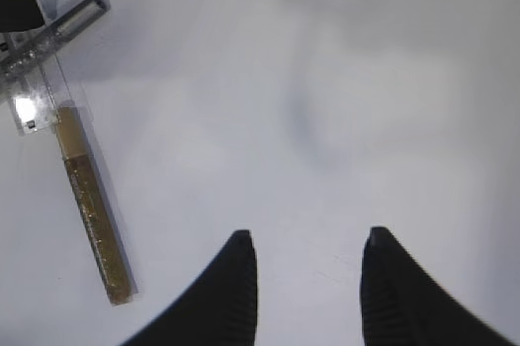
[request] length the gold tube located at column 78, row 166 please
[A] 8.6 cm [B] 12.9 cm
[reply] [B] 12.9 cm
